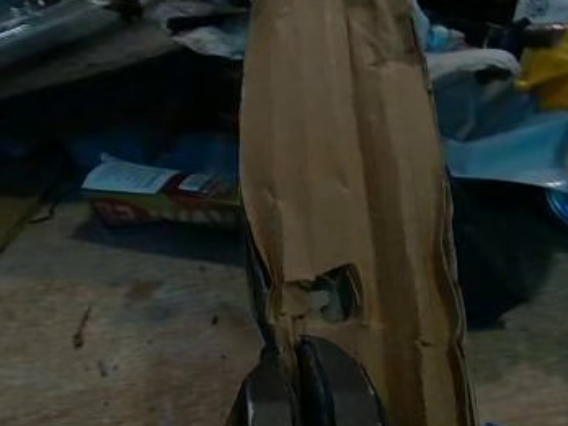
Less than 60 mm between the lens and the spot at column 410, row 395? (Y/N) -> N
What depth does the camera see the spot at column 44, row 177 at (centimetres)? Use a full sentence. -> Along the camera's viewing axis, the spot at column 44, row 177 is 34.2 cm out.
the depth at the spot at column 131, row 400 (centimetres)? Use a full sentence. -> The spot at column 131, row 400 appears at a camera distance of 20.7 cm.
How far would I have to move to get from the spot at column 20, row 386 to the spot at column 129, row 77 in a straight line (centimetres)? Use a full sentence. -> The spot at column 20, row 386 and the spot at column 129, row 77 sit about 14.6 cm from each other.
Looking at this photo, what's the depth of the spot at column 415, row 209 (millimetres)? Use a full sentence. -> The range from the camera to the spot at column 415, row 209 is 134 mm.
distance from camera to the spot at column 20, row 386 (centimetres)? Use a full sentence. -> From the lens, the spot at column 20, row 386 is about 21.6 cm away.
